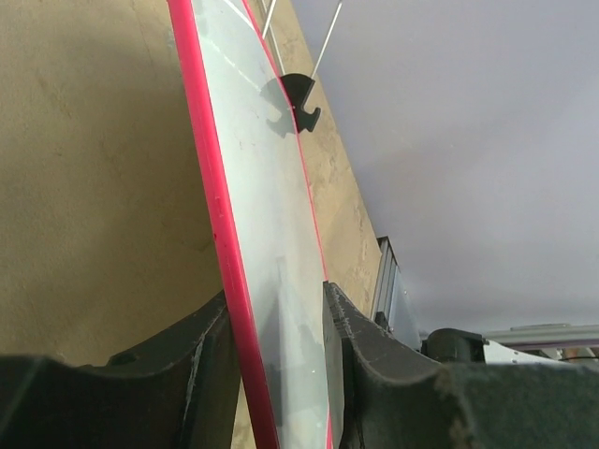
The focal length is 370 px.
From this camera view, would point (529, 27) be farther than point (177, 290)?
Yes

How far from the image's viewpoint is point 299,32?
1.784 ft

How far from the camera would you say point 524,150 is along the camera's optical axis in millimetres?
596

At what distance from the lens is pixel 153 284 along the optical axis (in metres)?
0.23

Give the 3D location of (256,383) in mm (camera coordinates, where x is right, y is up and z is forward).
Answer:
(-14, -46, 107)

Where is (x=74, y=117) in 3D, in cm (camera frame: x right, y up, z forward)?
(-12.7, 6.1, 19.9)

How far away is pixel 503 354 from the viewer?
0.48 metres

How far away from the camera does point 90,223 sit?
19.6 centimetres

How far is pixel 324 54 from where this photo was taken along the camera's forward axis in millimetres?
598

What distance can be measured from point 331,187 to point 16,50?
409mm

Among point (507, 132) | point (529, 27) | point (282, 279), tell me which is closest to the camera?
point (282, 279)

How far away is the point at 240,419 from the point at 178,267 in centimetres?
12.6

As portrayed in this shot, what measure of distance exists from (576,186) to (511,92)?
7.91 inches

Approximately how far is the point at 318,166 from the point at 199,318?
1.409 feet

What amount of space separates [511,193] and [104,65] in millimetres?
644

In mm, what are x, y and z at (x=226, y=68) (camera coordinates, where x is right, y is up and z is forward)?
(-30, 59, 135)

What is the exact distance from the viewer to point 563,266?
68.8 cm

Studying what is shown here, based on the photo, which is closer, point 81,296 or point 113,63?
point 81,296

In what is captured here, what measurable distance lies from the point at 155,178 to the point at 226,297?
0.17 meters

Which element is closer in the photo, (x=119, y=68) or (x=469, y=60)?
(x=119, y=68)

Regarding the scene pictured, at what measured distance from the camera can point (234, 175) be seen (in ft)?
0.39

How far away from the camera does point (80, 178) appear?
0.641 feet

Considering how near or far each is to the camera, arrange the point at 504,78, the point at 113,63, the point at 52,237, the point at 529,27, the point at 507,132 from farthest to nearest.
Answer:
the point at 507,132 → the point at 504,78 → the point at 529,27 → the point at 113,63 → the point at 52,237
